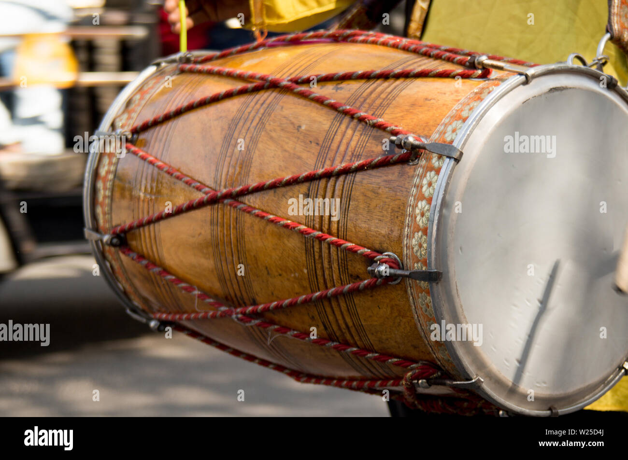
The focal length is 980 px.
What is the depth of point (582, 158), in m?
1.004
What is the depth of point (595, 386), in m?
1.046
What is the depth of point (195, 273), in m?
1.152
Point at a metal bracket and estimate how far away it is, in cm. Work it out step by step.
Position in the image: (427, 146)
Edges: (390, 138), (462, 154)
Size in the image = √((462 - 390)² + (154 - 138)²) = 74 px
Real size ≈ 7.1 cm
Distance from the camera = focal length · real size / size in the image = 980 · 7.1 / 74 = 94.0 cm
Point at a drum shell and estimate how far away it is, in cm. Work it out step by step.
Position in the image: (267, 244)
Edges: (98, 165), (408, 231)
Size in the image = √((408 - 98)² + (231 - 165)²) = 317 px
Real size ≈ 35.0 cm
Distance from the camera = focal length · real size / size in the image = 980 · 35.0 / 317 = 108.2 cm
